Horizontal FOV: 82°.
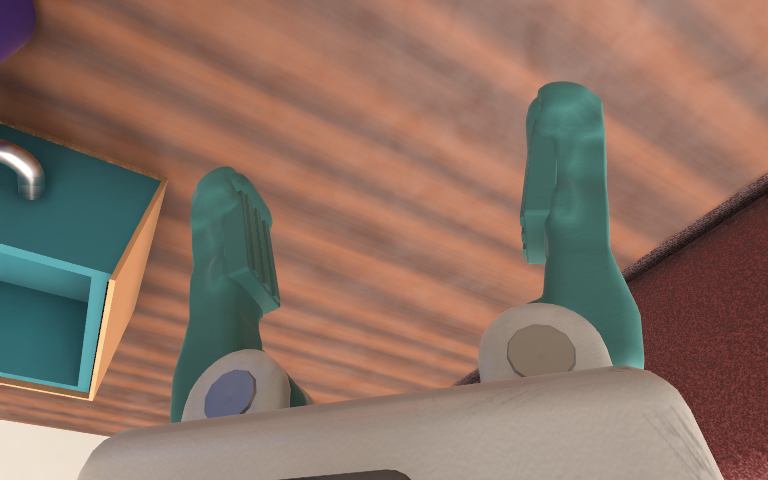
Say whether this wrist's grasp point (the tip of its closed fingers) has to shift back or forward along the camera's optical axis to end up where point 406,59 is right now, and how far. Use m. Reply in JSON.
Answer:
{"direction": "forward", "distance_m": 0.128}

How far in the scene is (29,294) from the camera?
14.75 inches

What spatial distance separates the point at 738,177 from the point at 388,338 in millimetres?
323

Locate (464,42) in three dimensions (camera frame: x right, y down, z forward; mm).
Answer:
(44, -108, 242)

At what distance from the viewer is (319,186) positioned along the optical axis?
0.315 m

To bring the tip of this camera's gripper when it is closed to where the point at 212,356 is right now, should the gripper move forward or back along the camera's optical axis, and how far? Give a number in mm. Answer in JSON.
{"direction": "back", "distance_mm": 38}

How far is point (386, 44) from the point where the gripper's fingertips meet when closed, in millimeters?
148

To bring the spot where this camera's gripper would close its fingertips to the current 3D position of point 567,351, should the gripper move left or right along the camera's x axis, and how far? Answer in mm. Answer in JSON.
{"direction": "right", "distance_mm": 25}

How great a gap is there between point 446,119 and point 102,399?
56.8 cm

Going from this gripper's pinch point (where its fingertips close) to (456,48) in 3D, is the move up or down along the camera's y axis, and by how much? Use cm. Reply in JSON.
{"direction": "up", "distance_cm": 8.3}

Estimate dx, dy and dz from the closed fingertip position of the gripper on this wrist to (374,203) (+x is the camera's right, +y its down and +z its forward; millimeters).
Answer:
(-8, -5, 206)

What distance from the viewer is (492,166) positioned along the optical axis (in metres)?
0.303

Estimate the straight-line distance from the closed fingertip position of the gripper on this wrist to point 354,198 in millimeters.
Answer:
204

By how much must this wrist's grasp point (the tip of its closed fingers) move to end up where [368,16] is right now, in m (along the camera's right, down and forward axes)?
(-0.009, -0.095, 0.111)

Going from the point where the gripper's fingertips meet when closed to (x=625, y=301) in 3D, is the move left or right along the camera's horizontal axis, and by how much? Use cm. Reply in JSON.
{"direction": "right", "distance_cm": 3.6}

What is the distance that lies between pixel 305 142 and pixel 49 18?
0.146m

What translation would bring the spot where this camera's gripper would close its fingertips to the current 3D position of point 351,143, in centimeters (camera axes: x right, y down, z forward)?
(-2.2, -4.1, 16.8)

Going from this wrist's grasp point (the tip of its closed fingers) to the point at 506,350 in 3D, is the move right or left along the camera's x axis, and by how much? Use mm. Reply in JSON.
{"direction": "right", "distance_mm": 18}

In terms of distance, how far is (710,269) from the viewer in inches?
36.48

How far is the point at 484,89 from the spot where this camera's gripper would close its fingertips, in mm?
167
